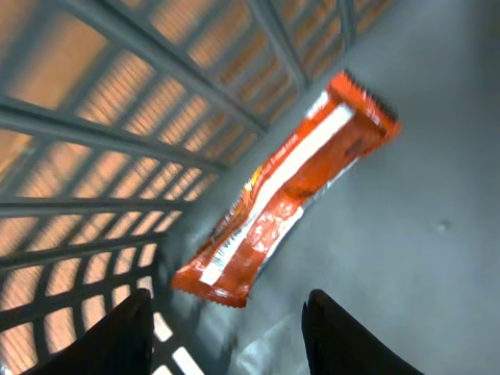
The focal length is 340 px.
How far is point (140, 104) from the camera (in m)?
0.123
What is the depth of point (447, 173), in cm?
19.9
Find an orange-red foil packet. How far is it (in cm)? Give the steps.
Position in the image: (347, 125)
Edges: (197, 295), (372, 98)
Size in the image = √((372 − 197)² + (295 − 98)²) = 264 px
Physical size ≈ 16.9 cm
Depth = focal length × physical size ÷ size in the image = 340 × 16.9 ÷ 264 = 21.8 cm
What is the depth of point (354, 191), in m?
0.217
